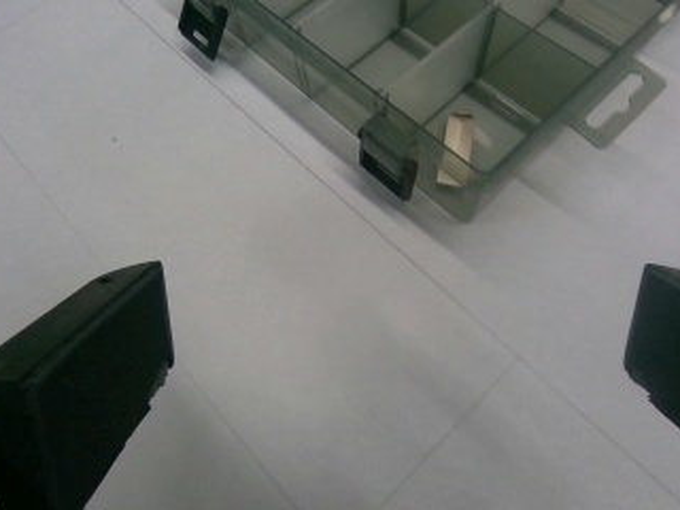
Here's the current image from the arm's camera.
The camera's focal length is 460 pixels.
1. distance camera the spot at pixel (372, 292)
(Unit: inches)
roughly 7.2 in
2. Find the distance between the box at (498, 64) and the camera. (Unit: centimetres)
roughly 19.8 cm
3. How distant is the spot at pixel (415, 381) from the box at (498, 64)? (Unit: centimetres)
roughly 13.9 cm
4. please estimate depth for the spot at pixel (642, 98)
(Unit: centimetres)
roughly 16.5 cm
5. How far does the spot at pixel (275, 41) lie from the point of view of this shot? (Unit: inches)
roughly 7.6 in
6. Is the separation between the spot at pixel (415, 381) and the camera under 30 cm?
yes
